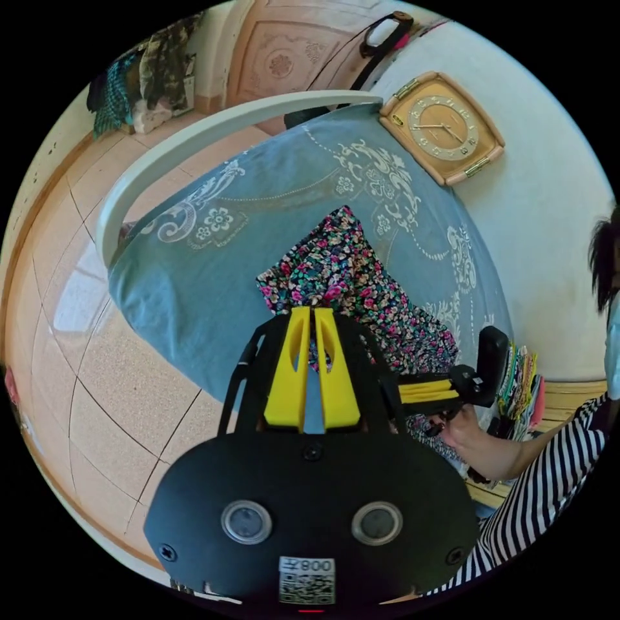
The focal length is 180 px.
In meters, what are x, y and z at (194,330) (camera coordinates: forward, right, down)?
(0.261, -0.197, 0.024)

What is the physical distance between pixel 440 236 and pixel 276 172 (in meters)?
0.62

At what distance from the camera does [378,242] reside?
0.44 metres

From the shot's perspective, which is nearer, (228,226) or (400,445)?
(400,445)

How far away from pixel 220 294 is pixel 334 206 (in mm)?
323

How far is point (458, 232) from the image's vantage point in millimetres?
630

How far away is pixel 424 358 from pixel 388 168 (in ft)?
2.12

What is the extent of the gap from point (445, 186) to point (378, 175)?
1.810 ft

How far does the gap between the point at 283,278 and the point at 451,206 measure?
0.94 metres

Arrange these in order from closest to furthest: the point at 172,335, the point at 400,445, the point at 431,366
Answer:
1. the point at 400,445
2. the point at 172,335
3. the point at 431,366

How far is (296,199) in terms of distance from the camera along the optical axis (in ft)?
1.15

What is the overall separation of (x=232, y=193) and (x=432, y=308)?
63.4 cm

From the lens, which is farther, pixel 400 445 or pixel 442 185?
pixel 442 185

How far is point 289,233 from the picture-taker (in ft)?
1.12

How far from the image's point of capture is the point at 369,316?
0.36 meters

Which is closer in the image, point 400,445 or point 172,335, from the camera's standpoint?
point 400,445

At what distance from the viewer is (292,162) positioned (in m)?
0.35

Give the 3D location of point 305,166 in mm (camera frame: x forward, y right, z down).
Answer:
(363, -20, -373)

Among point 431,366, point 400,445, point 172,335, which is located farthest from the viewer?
point 431,366

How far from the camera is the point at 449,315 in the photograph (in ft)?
1.82

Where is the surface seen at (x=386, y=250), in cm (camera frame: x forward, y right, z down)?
(44.6, 19.6, -17.6)

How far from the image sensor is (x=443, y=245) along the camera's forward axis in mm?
564

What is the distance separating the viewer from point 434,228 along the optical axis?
55.2 cm
